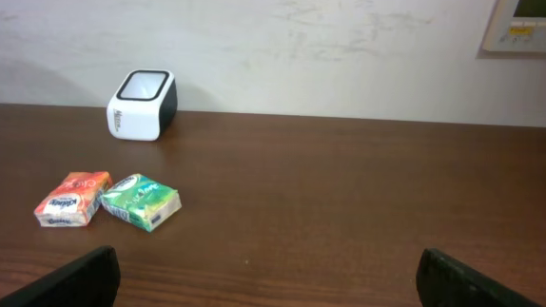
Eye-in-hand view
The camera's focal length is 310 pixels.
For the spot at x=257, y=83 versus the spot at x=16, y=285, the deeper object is the spot at x=257, y=83.
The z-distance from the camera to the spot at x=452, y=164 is 0.483 meters.
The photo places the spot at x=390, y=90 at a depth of 0.605 meters.
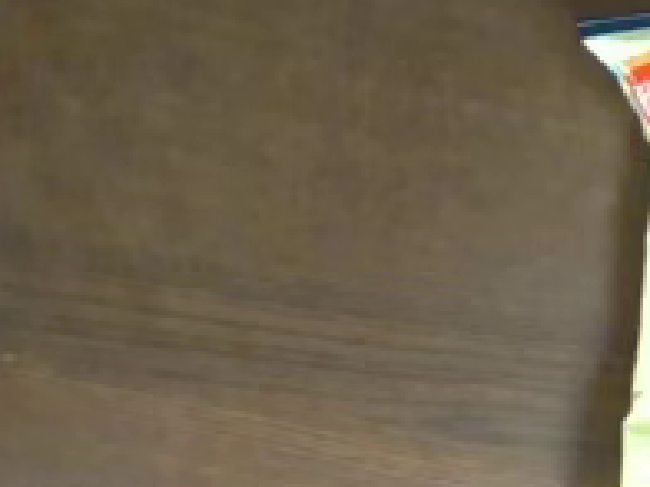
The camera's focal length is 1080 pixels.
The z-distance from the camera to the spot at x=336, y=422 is 0.389 meters.
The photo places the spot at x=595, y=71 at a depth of 0.376 meters.
